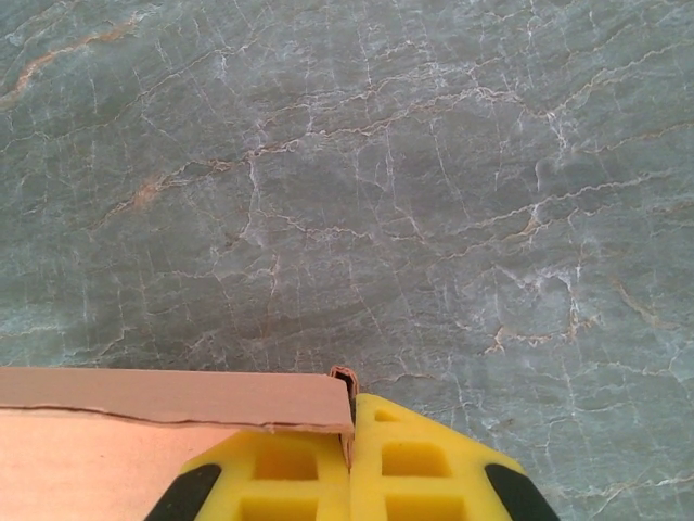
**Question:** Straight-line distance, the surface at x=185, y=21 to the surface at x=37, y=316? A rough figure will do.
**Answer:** 183 mm

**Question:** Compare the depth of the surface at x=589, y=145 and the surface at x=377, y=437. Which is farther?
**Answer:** the surface at x=589, y=145

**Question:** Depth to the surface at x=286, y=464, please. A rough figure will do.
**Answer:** 71 mm

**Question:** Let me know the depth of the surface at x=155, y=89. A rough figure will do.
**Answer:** 233 mm

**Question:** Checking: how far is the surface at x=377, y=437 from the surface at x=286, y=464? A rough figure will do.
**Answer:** 16 mm

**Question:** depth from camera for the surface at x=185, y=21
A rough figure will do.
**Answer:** 235 mm

